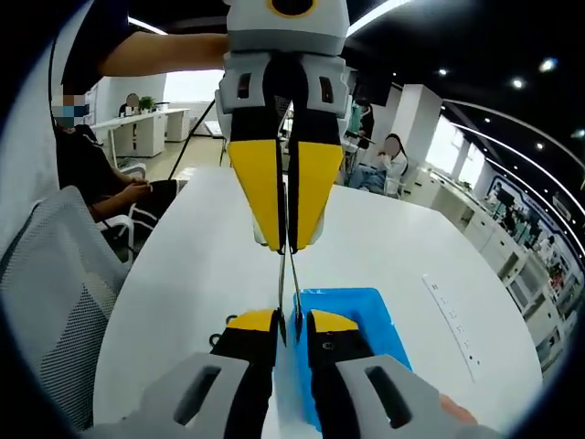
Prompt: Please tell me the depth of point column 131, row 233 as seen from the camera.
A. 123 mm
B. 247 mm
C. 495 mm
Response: C

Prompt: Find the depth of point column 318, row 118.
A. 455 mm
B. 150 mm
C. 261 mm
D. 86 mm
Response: D

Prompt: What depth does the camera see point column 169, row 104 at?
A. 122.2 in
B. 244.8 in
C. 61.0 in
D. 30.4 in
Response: A

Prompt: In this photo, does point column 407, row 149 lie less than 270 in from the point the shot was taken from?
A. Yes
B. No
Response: A

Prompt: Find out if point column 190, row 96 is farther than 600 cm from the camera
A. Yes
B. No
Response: B

